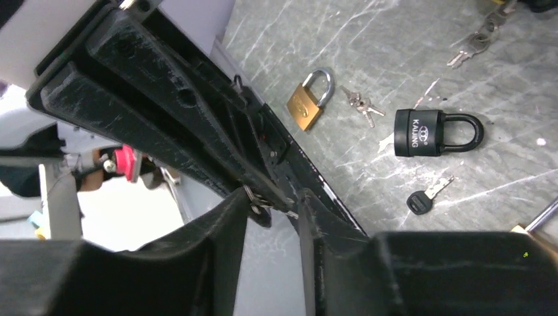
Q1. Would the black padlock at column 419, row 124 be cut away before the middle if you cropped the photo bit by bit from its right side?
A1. yes

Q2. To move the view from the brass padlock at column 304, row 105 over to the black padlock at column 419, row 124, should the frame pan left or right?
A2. right

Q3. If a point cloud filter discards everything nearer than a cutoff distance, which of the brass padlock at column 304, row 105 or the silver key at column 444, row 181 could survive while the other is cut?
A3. the brass padlock

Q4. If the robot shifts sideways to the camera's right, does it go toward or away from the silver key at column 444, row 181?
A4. toward

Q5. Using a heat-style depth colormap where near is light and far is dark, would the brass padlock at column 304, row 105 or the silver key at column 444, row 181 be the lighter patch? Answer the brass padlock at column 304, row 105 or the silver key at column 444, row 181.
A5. the silver key

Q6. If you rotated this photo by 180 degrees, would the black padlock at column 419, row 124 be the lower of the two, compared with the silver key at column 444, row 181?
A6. yes

